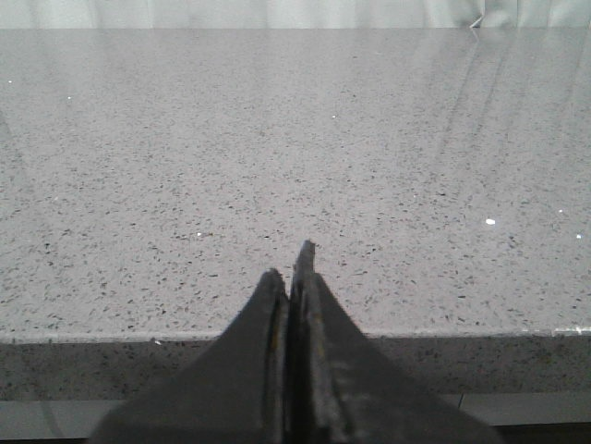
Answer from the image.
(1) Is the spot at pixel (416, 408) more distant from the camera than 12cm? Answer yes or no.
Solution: No.
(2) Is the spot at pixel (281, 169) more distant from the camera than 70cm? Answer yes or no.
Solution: No.
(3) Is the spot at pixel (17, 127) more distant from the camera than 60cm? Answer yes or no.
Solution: No.
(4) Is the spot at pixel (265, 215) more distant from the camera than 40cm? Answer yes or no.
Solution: No.
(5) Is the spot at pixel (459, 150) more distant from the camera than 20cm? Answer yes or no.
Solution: Yes.
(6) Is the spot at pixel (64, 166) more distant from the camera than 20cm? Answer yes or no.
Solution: Yes.
